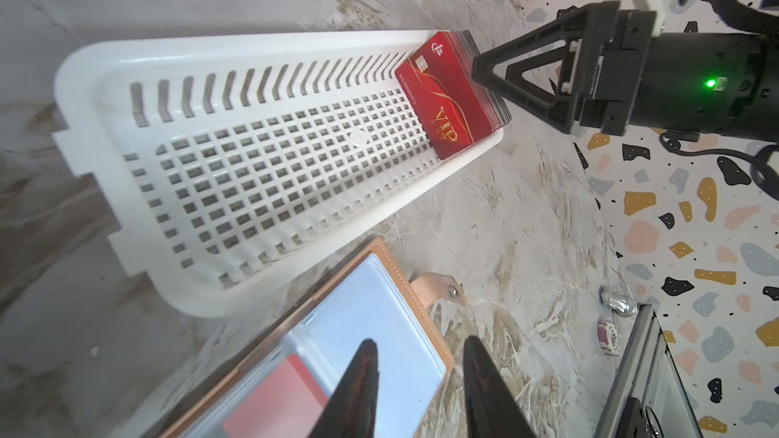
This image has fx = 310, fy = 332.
If the arm reached for the image centre instead of the small metal knob at pixel (617, 306), which way would it be off from the small metal knob at pixel (617, 306), right or left? Format: JSON
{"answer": "left"}
Stretching a string straight from the camera to each, which of the small metal knob at pixel (617, 306) or the red card at pixel (274, 397) needs more string? Format: JSON
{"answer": "the small metal knob"}
Would cropping away the left half of this picture keep the small metal knob at pixel (617, 306) in view? Format: JSON
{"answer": "yes"}
Does the round chip at pixel (608, 336) miss out on being the less distant of it and the red card at pixel (274, 397) from the lens? Format: JSON
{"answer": "yes"}
If this image were rotated 180 degrees, which side of the gripper would the round chip at pixel (608, 336) be on, left or right? Format: JSON
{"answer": "left"}
If a cursor moved straight across the picture from left to right, would it pass the red card at pixel (274, 397) before the round chip at pixel (608, 336)? Format: JSON
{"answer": "yes"}
